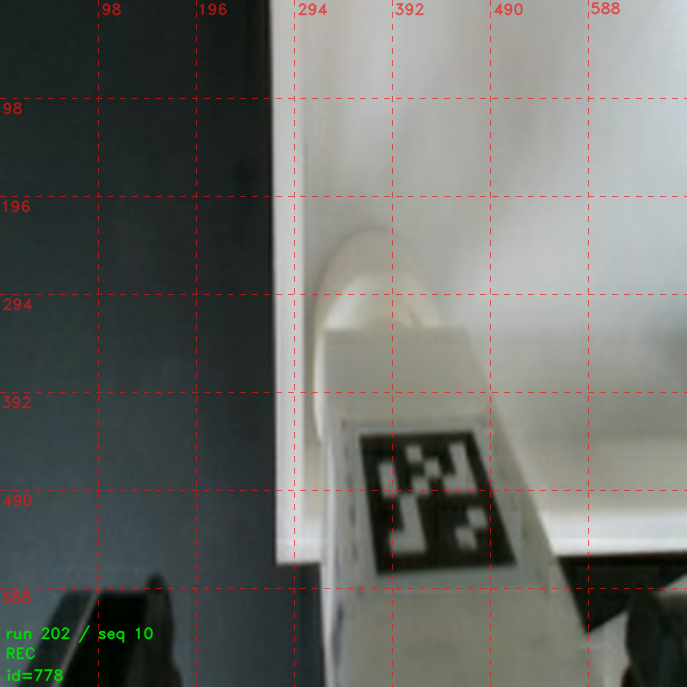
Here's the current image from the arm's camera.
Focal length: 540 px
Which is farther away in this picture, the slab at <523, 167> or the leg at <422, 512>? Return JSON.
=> {"estimate": "slab"}
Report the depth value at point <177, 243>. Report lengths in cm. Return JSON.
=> {"estimate_cm": 15.2}
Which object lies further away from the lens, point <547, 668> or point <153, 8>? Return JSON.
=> {"estimate": "point <153, 8>"}
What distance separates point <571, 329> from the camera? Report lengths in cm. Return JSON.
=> {"estimate_cm": 15.8}
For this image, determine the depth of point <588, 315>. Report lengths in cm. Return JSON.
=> {"estimate_cm": 15.8}
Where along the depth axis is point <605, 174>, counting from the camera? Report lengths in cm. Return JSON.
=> {"estimate_cm": 15.1}
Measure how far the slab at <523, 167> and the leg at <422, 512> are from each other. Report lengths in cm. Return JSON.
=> {"estimate_cm": 8.8}
